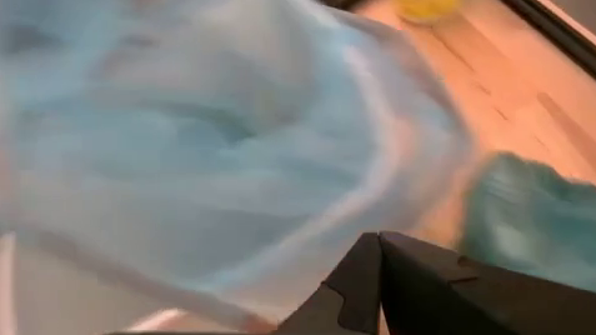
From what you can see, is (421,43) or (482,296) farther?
(421,43)

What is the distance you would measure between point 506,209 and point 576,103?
0.882ft

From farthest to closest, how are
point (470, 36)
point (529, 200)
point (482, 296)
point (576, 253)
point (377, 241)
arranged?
point (470, 36), point (529, 200), point (576, 253), point (377, 241), point (482, 296)

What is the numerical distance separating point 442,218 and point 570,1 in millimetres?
1438

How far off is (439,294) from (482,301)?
0.57 inches

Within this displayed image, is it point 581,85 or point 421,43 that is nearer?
point 581,85

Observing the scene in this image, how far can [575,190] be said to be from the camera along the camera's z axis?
284mm

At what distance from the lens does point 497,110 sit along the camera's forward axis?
1.539 ft

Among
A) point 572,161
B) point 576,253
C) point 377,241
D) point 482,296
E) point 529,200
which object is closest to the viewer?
point 482,296

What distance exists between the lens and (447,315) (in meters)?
0.06

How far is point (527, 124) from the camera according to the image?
1.460 feet

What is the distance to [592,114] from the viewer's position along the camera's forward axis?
1.376 ft

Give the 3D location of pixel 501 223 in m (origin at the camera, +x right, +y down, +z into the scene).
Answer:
(0.137, 0.037, 0.259)

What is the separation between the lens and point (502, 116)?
1.517 ft

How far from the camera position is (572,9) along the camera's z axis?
1.37 m

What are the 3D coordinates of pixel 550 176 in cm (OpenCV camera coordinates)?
(19.9, 0.7, 30.0)

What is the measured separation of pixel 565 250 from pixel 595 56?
327 millimetres

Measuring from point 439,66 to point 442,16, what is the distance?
0.08 meters

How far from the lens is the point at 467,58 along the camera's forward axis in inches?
20.53

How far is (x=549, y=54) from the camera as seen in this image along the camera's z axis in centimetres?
47.5

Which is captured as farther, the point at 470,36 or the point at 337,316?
the point at 470,36

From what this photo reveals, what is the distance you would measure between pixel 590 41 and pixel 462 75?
14.9cm

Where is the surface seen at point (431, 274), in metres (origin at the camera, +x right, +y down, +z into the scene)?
(0.025, 0.020, 0.072)
